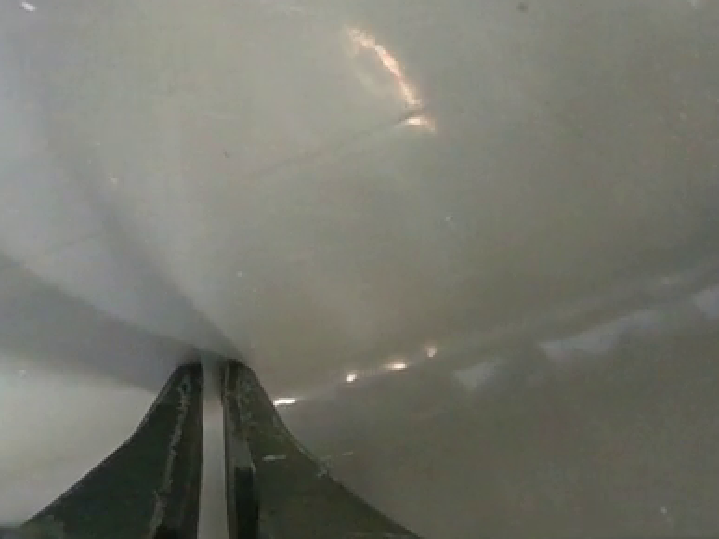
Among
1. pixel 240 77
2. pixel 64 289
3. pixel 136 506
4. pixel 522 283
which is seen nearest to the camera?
pixel 136 506

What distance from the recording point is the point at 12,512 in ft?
0.556

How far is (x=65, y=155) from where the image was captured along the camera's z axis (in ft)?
0.339

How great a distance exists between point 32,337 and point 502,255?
80 millimetres

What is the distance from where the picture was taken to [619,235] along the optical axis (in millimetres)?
140

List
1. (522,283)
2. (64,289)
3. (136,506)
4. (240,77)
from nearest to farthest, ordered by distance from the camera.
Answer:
(136,506), (240,77), (64,289), (522,283)

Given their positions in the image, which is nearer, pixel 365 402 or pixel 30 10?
pixel 30 10

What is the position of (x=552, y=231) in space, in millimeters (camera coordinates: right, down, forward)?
(30, -6, 136)

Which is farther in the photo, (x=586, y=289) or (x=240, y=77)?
(x=586, y=289)

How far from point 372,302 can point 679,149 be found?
0.052 m

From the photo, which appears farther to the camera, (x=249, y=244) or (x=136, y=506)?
(x=249, y=244)

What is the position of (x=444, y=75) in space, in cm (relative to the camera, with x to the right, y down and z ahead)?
(1.1, -2.5, 10.8)

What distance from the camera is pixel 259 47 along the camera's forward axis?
0.098 m

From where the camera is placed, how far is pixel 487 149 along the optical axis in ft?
0.393

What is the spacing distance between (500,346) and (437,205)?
40mm

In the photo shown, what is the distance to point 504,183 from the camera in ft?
0.411

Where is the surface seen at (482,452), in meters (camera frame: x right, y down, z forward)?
(0.021, 0.033, 0.150)

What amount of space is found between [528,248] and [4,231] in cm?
8.3

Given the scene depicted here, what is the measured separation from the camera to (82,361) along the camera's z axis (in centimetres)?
13.6

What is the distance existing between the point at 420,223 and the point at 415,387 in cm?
4.0

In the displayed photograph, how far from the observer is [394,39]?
0.336ft

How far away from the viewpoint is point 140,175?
10.9cm

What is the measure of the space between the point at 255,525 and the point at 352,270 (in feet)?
0.200
